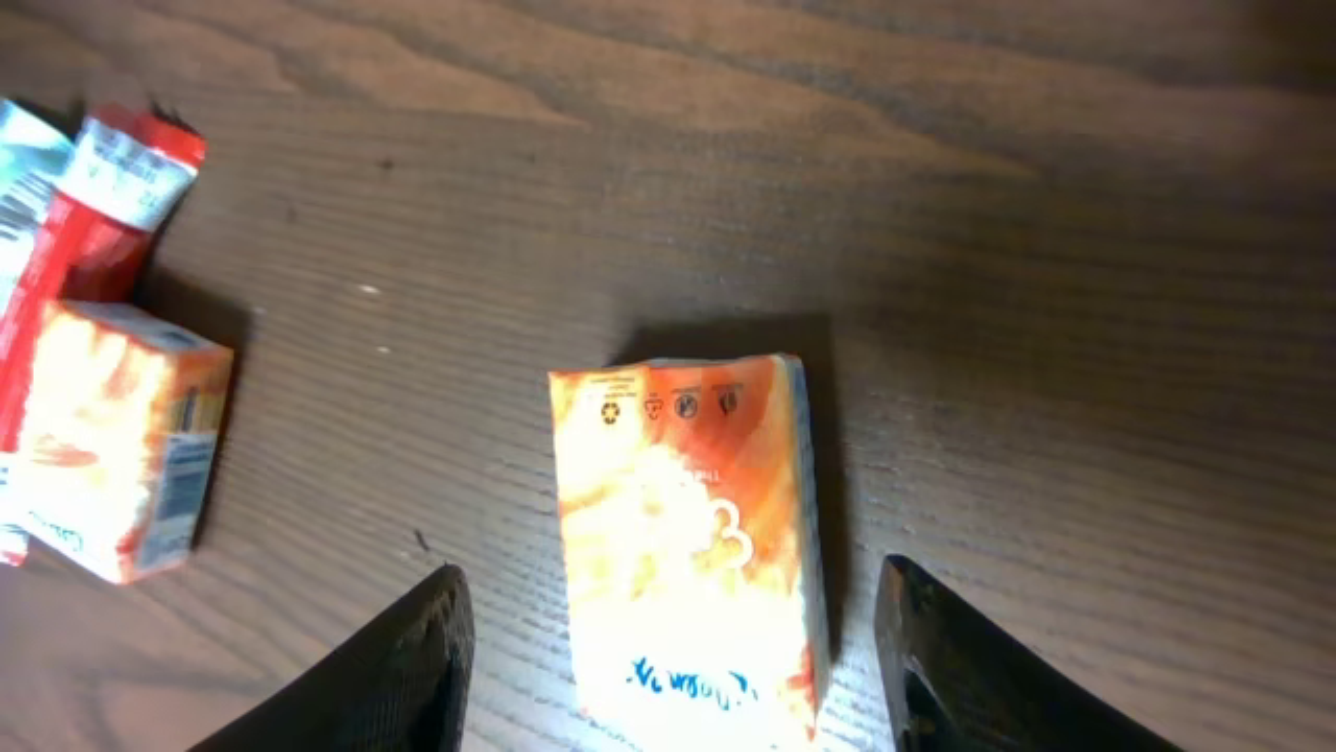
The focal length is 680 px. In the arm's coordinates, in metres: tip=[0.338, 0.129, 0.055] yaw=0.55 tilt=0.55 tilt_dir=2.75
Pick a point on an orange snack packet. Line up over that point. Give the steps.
Orange snack packet: at (122, 410)
Spot straight below the gripper: (721, 562)
Gap right in the image ≈ -0.179 m
Gap up in the image ≈ 0.024 m
Image right, in the arm's axes = (cos(yaw), sin(yaw)) = (cos(0.55), sin(0.55)) = (0.853, 0.523)
Image up, in the arm's axes = (-sin(yaw), cos(yaw)) = (-0.523, 0.853)
Move = gap right × image right + gap up × image up = -0.179 × (0.853, 0.523) + 0.024 × (-0.523, 0.853) = (-0.165, -0.073) m
Target = tip + move = (0.338, 0.129) + (-0.165, -0.073) = (0.173, 0.056) m
Length of the move = √((-0.165)² + (-0.073)²) = 0.180 m
Already lined up (within 0.02 m)? 0.180 ≥ 0.02, so no
